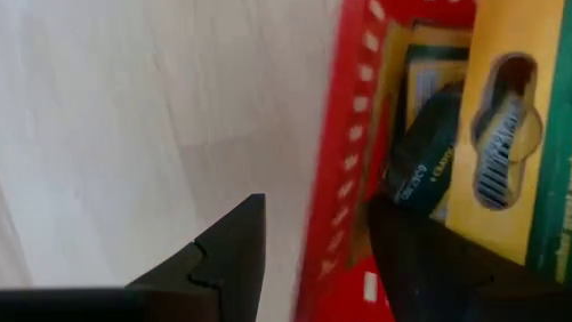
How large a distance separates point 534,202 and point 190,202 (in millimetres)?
116

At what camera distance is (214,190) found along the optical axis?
0.475 feet

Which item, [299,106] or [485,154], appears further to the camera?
[299,106]

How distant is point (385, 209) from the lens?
96 mm

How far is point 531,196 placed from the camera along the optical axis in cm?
7.4

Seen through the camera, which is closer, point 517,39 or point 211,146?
point 517,39

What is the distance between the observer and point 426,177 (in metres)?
0.09

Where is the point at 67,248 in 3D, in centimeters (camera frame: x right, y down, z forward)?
(-9.8, 3.9, 16.8)

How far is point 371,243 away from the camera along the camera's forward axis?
10.7 centimetres

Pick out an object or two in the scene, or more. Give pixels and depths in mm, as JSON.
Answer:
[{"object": "yellow-and-green crayon boxes", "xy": [546, 104], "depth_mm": 73}]

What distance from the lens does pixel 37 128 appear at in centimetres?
15.7

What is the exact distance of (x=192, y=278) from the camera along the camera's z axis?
60mm

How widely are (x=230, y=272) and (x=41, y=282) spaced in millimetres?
160

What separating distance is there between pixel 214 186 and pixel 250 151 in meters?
0.02

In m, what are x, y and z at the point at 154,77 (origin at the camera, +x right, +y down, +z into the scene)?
(-0.050, -0.032, 0.140)

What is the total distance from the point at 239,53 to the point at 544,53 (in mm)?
91

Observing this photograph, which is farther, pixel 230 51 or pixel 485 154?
pixel 230 51

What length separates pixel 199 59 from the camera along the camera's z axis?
0.14 m
